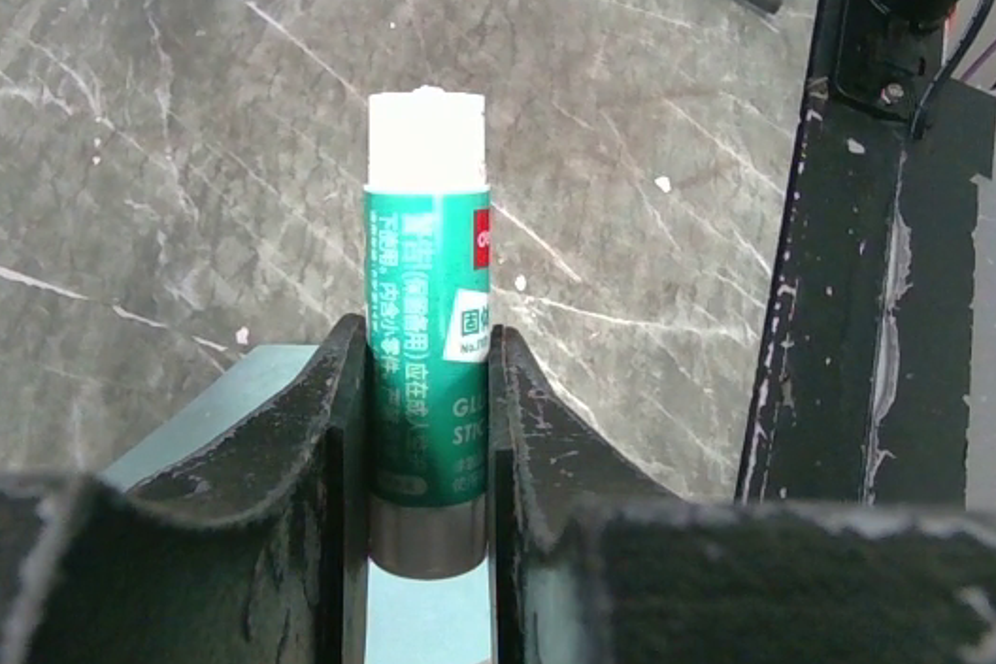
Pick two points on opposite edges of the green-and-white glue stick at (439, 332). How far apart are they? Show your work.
Real size: about 1.8 cm
Opposite edges: (368, 332), (489, 332)
Size in pixels = 489 - 368 = 121 px
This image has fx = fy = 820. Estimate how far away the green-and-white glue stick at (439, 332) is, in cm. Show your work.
Depth = focal length * real size / size in pixels = 820 * 1.8 / 121 = 12.2 cm
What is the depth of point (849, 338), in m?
0.447
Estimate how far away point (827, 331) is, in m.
0.447
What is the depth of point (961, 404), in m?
0.440
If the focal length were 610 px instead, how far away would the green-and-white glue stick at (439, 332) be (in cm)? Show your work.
Depth = focal length * real size / size in pixels = 610 * 1.8 / 121 = 9.1 cm
